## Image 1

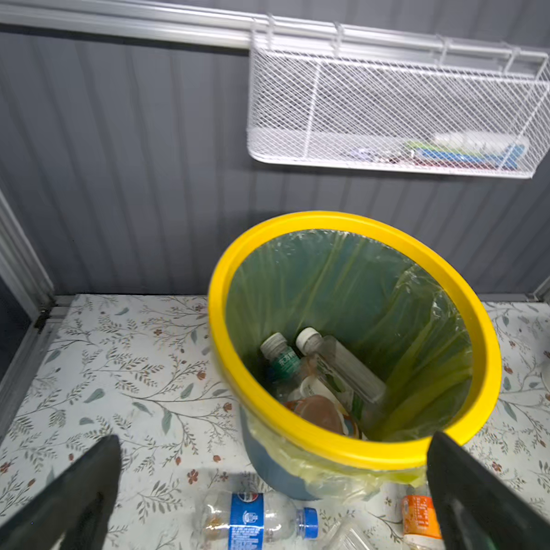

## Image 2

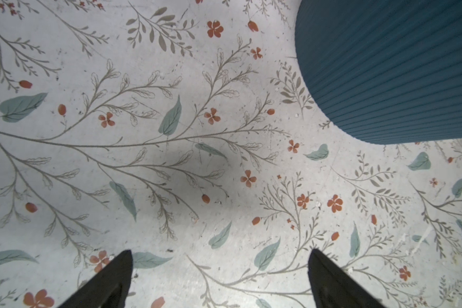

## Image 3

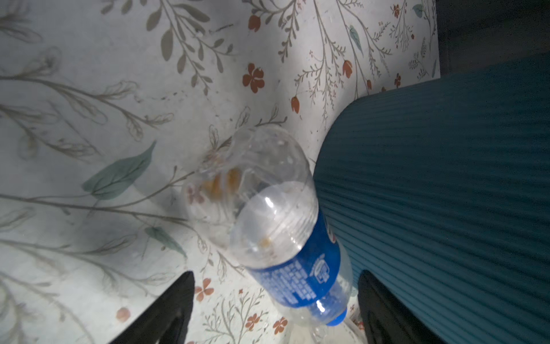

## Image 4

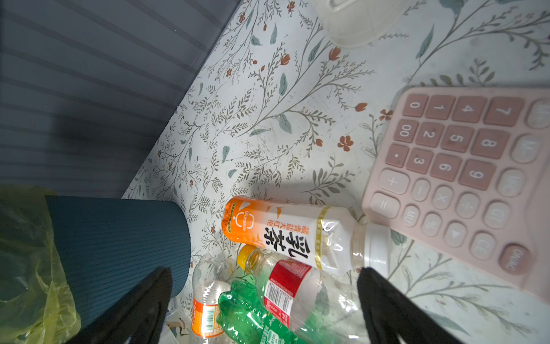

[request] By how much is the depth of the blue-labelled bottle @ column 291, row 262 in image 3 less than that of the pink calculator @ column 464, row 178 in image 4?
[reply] 51 millimetres
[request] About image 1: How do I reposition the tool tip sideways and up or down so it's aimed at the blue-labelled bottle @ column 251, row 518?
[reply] 22 millimetres to the left, 327 millimetres down
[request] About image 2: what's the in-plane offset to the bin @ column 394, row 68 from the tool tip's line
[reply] 113 millimetres to the right, 85 millimetres up
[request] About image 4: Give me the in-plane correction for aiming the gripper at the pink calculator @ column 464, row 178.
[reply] 148 millimetres to the right, 18 millimetres up
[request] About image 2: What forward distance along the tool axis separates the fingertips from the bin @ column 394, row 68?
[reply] about 63 millimetres
